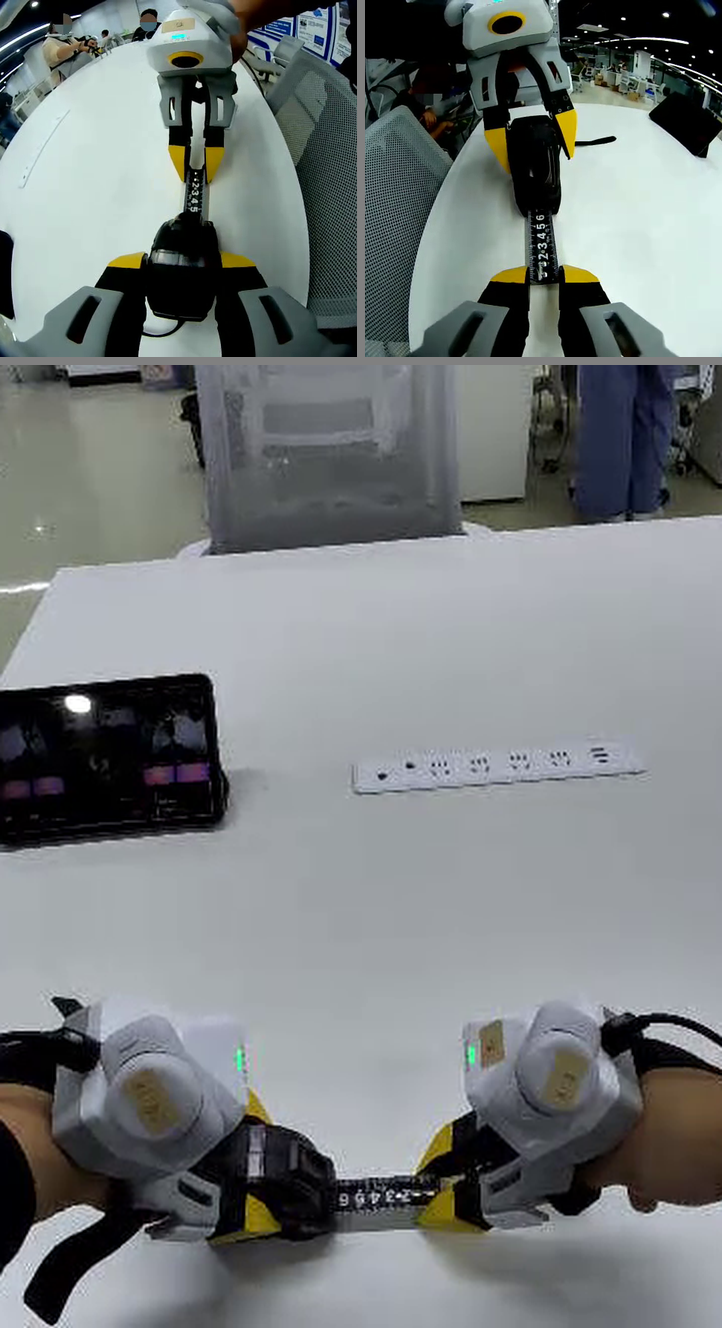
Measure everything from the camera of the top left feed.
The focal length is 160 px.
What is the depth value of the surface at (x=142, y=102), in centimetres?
32.9
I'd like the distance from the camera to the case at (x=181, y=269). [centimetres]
7.8
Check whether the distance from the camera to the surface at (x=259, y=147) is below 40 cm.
yes
